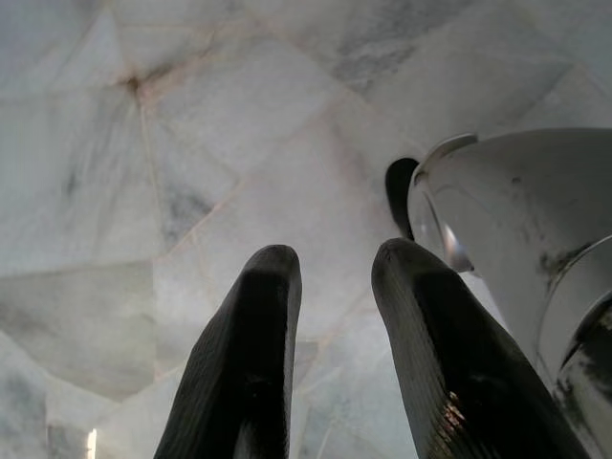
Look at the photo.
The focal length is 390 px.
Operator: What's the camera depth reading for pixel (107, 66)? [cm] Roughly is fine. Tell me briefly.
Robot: Roughly 69 centimeters.
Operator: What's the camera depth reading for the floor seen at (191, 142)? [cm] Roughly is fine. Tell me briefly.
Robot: Roughly 68 centimeters.
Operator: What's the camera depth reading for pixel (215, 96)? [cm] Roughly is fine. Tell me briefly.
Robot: Roughly 67 centimeters.
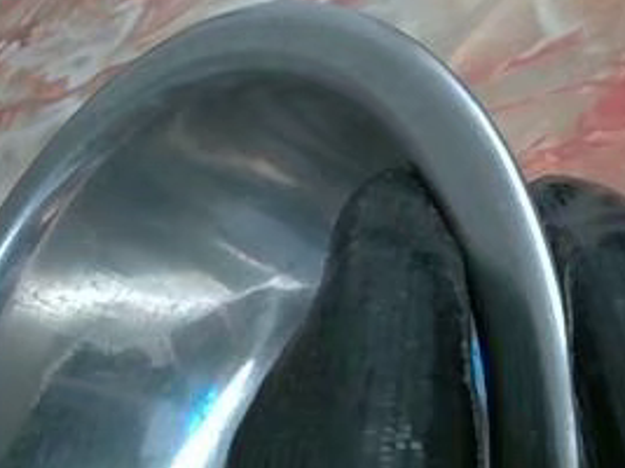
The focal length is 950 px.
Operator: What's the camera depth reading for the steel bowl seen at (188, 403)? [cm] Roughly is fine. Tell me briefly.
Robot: Roughly 16 centimeters.
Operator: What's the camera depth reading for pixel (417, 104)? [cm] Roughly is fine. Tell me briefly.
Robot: Roughly 9 centimeters.
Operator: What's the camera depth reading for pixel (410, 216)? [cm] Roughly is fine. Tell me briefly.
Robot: Roughly 8 centimeters.
